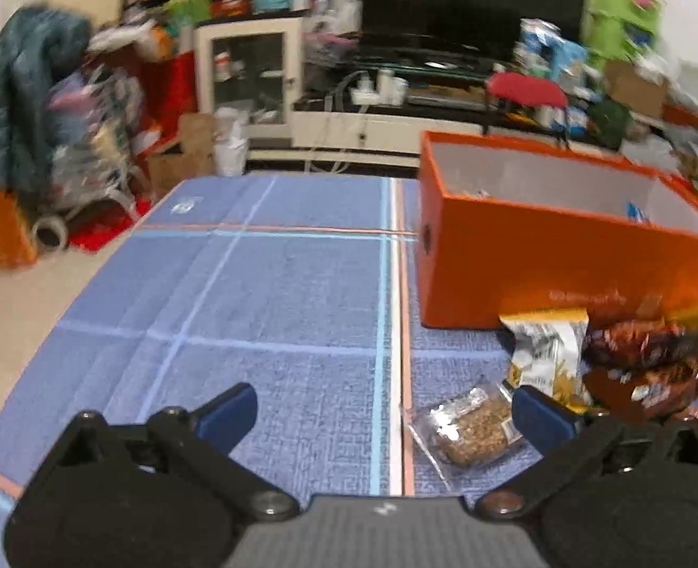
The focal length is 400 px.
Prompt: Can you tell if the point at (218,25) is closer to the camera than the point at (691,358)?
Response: no

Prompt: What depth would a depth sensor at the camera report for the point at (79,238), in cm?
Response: ~117.2 cm

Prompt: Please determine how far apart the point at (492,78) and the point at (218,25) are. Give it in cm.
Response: ~114.0 cm

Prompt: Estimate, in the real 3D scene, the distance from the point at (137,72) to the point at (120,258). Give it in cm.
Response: ~131.8 cm

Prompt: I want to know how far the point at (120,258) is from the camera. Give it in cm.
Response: ~36.5 cm

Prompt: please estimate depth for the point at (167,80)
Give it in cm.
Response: ~139.7 cm

